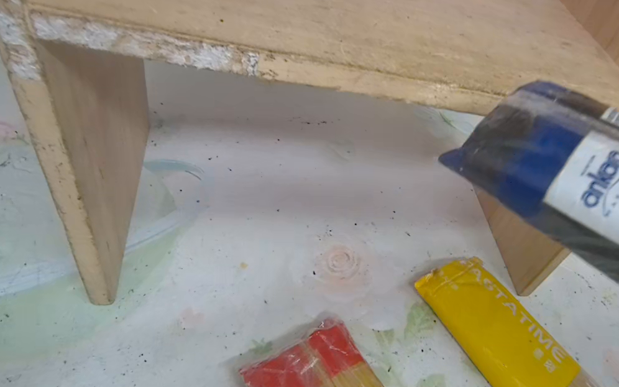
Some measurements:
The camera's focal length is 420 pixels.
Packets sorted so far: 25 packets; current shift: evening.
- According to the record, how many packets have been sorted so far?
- 25 packets
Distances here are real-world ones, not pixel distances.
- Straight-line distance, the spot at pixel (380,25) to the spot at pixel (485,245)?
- It's about 293 mm.
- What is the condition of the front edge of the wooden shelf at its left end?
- The edge is worn, with its surface chipped and peeling.
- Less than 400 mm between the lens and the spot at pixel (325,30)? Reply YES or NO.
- YES.
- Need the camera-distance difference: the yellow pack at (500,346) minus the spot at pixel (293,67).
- It's 120 mm farther away.
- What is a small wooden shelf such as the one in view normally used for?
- It is normally used for holding or storing items on its surface.
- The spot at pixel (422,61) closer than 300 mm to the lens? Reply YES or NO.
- YES.
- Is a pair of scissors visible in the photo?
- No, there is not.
